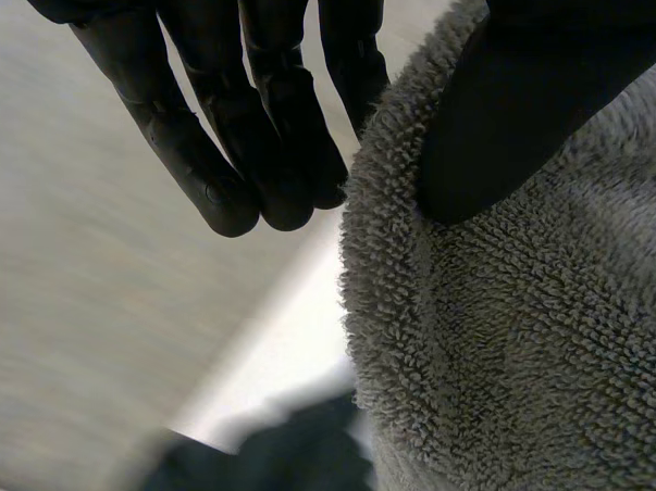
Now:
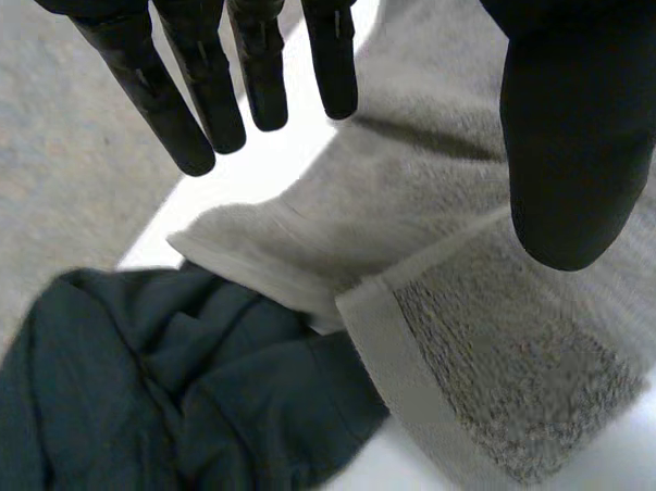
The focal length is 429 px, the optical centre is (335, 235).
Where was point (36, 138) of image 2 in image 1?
[166, 261]
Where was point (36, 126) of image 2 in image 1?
[167, 250]
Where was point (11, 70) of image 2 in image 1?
[152, 203]
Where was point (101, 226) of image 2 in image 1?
[215, 339]
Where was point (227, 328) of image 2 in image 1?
out of view
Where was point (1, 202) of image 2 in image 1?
[133, 319]
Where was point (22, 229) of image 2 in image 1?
[147, 343]
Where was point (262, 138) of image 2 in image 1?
hidden
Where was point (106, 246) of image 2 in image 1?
[218, 357]
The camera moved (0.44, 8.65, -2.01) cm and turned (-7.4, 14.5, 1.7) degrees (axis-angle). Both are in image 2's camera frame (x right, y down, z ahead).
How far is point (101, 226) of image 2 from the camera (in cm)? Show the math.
In image 1: (215, 339)
Lens distortion: small
Corrected for the turn = (215, 339) rotated by (7.4, -14.5, -1.7) degrees = (94, 295)
Shift in y = 295 - 226 = 69 px
Pixels from centre = 295 - 235 = 60 px
Depth = (focal length · move down - pixels from centre · move ahead) / shift = (429 · 8.65 - 60 · (-2.01)) / 69 = (3710.85 - (-120.6)) / 69 = 3831.45 / 69 = 55.5 cm
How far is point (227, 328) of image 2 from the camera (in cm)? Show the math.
In image 1: out of view, so can't triangulate
Depth by eye ≈ 26.4 cm
